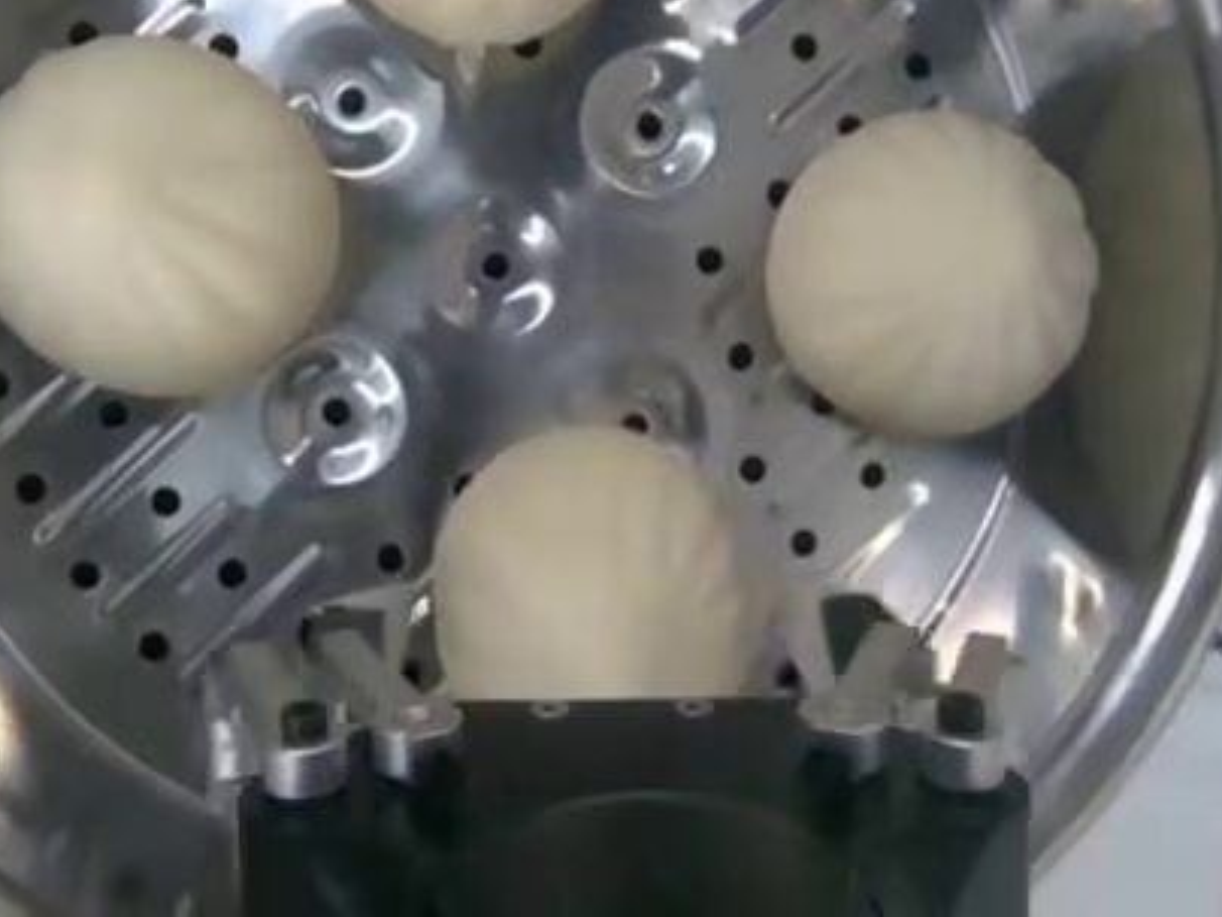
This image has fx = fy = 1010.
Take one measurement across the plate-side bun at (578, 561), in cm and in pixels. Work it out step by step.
True size ≈ 7.1 cm
Edge pixels: (437, 561), (736, 561)
Size in the image = 736 - 437 = 299 px
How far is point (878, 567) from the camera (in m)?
0.241
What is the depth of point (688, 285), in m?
0.238
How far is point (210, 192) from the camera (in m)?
0.192
